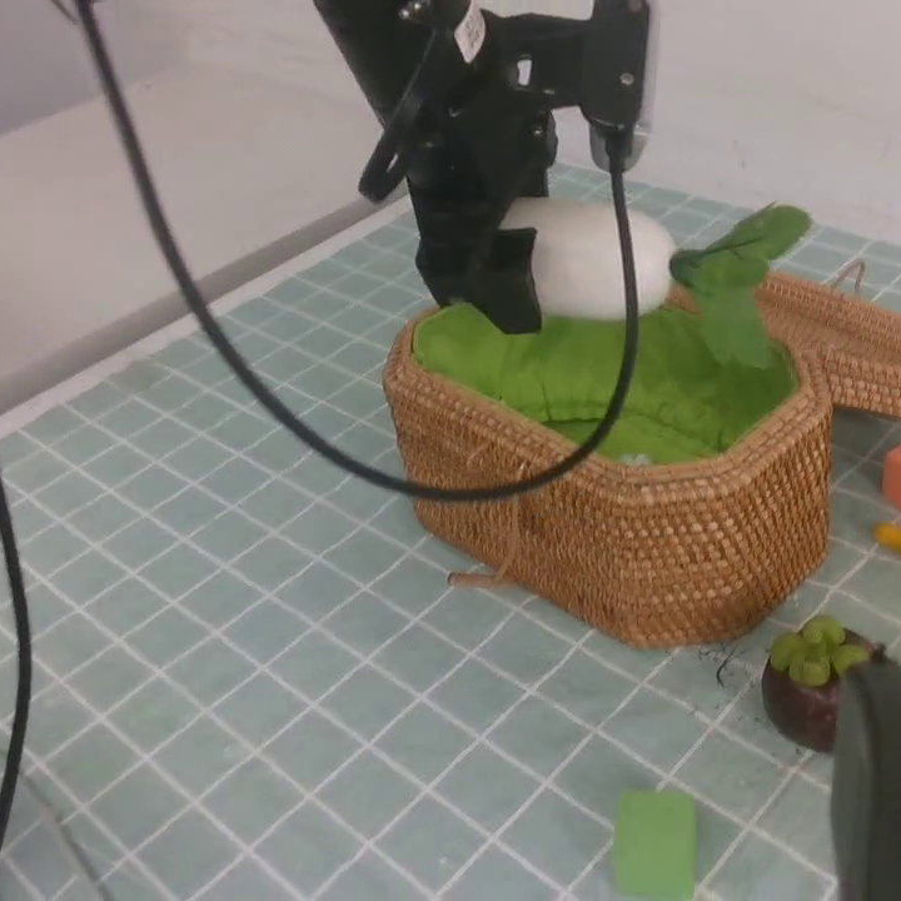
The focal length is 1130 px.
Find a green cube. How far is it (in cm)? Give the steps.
Location: (653, 840)
Edge pixels: (613, 845), (696, 845)
Size in the image = 696 - 613 = 83 px
Real size ≈ 3.7 cm
Depth = focal length * real size / size in the image = 1130 * 3.7 / 83 = 50.4 cm
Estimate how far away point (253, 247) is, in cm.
113.2
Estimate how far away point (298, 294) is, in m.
1.037
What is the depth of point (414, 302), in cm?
99.6
